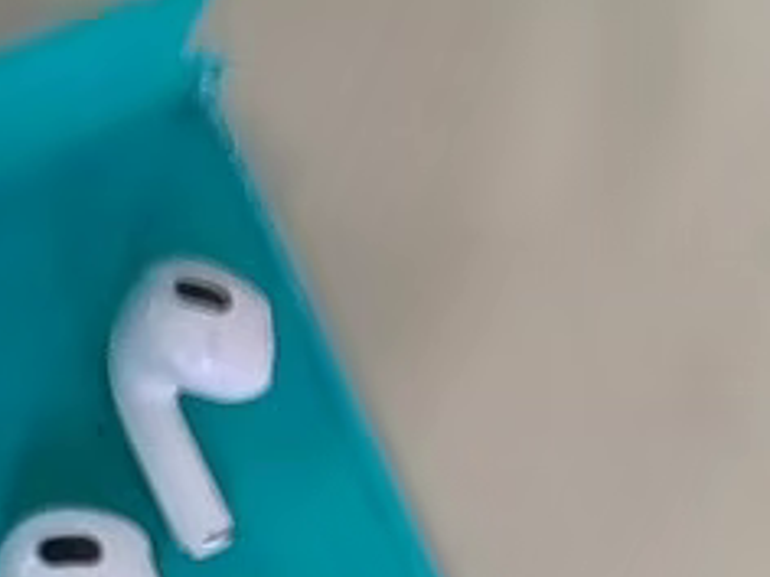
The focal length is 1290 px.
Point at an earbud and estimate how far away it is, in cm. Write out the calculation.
Location: (194, 321)
Edge pixels: (155, 496), (214, 269)
Span in the image = sqrt((214 - 155)^2 + (496 - 269)^2) = 235 px
Real span: about 2.8 cm
Distance from the camera = focal length * real span / span in the image = 1290 * 2.8 / 235 = 15.4 cm
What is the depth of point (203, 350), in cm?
14.9
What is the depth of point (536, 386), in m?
0.162
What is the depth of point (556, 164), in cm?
16.5
